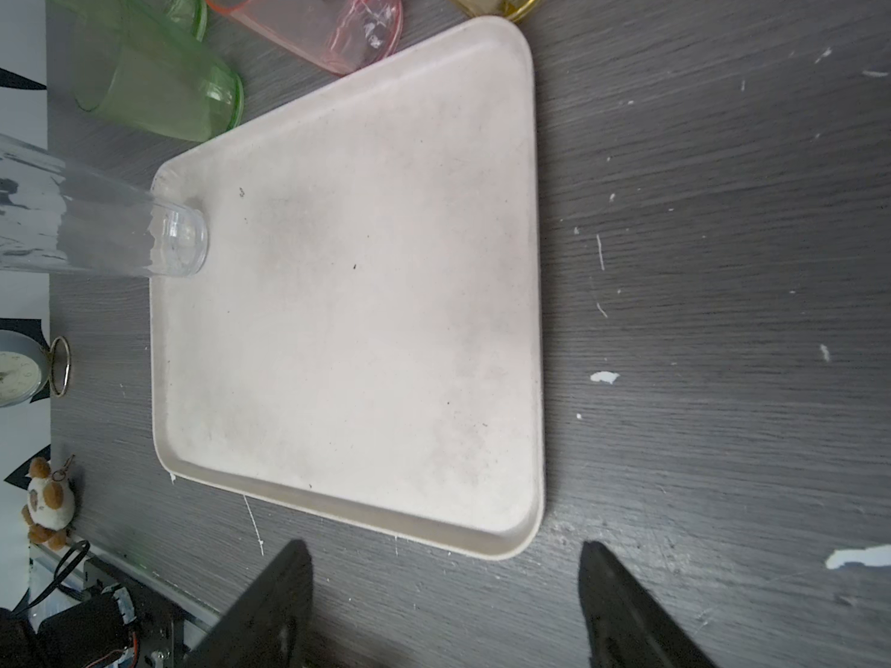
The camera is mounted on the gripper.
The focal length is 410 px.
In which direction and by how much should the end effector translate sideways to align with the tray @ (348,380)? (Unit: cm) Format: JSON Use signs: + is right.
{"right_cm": -7.4}
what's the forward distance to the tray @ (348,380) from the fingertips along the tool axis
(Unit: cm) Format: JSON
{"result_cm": 17.0}
